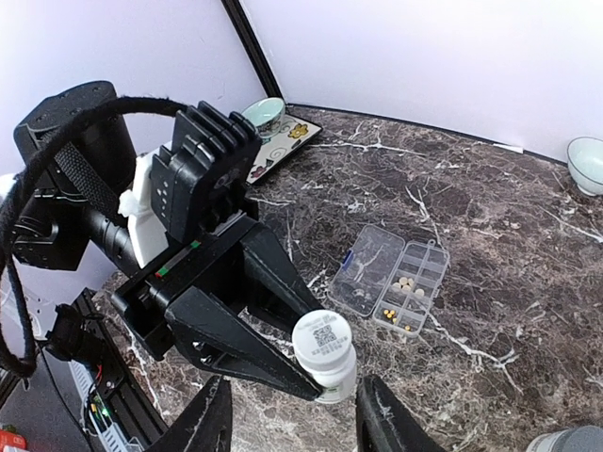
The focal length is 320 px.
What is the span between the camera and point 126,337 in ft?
1.717

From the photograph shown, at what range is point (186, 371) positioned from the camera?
442mm

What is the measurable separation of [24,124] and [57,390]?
625mm

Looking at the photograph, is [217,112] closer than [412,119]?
Yes

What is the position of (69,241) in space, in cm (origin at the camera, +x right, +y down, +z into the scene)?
(-16.1, 1.1, 19.5)

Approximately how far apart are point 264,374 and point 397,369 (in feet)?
0.851

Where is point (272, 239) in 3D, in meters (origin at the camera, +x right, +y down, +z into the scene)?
(-0.011, 0.007, 0.173)

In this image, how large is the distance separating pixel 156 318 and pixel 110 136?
0.333ft

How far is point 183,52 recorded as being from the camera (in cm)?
65.9

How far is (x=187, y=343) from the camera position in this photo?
0.149 meters

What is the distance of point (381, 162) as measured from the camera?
0.580 meters

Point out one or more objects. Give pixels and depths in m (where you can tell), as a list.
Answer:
- small white bottle [325,358]: 0.126 m
- clear pill box [396,278]

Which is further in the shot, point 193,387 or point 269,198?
point 269,198

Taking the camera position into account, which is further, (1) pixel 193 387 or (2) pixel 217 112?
(1) pixel 193 387

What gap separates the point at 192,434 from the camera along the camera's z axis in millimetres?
62

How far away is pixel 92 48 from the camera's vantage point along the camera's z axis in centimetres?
50.6

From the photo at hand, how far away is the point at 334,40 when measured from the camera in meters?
0.612

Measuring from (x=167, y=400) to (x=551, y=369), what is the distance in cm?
52.6
